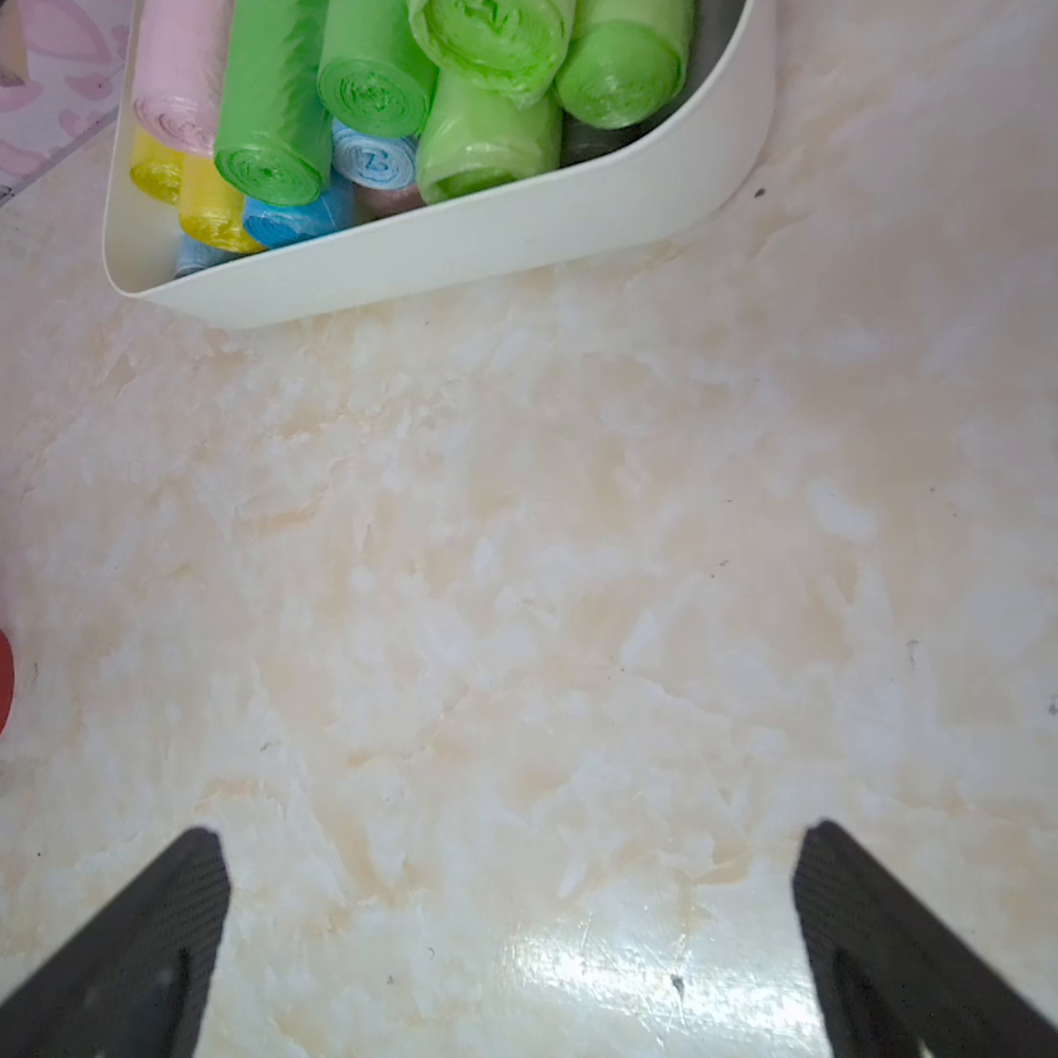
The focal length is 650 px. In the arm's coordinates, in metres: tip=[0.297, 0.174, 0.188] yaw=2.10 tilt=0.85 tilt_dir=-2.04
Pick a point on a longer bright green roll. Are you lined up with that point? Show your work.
Longer bright green roll: pixel (490, 141)
Where the gripper would land, going straight down: (752, 734)
Offset right in the picture ≈ -0.055 m
Offset up in the picture ≈ 0.192 m
Picture right, in the arm's axes = (cos(yaw), sin(yaw)) = (cos(2.10), sin(2.10)) = (-0.505, 0.863)
Picture up, in the arm's axes = (-sin(yaw), cos(yaw)) = (-0.863, -0.505)
Move = offset right × picture right + offset up × picture up = -0.055 × (-0.505, 0.863) + 0.192 × (-0.863, -0.505) = (-0.138, -0.144) m
Goal = tip + move = (0.297, 0.174) + (-0.138, -0.144) = (0.159, 0.030) m
Distance to move = √((-0.138)² + (-0.144)²) = 0.199 m
Lined up (within 0.02 m)? 0.199 ≥ 0.02, so no
